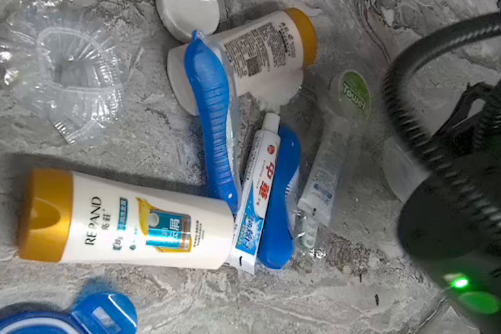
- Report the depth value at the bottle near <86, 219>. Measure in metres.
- 0.214 m
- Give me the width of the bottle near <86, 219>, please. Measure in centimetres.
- 3.9 cm
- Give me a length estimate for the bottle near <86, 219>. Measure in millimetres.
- 118 mm
